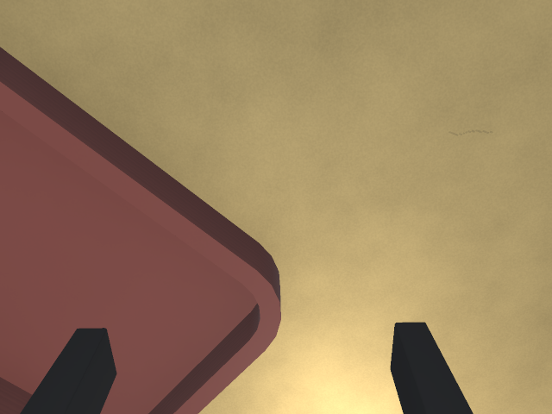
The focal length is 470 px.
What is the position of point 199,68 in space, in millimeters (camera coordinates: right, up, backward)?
(-27, 49, -166)

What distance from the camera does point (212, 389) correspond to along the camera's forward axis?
195 millimetres

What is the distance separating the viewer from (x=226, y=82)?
0.552 feet

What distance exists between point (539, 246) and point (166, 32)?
0.17 meters

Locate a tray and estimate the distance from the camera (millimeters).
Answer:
[117,262], 193 millimeters

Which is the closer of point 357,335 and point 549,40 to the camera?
point 549,40

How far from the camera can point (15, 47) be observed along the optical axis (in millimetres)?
163

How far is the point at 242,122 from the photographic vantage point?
6.86 inches

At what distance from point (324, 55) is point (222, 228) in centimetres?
7.4

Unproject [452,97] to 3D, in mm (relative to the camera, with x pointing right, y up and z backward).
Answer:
(64, 40, -171)

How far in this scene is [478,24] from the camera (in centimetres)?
16.1

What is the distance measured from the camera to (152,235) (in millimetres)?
189

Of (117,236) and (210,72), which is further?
(117,236)

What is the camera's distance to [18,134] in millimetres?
172

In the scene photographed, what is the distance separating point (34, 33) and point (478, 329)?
0.706 feet

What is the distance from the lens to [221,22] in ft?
0.53

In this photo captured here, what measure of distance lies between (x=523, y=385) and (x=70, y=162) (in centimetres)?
22.7

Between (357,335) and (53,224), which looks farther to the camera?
(357,335)
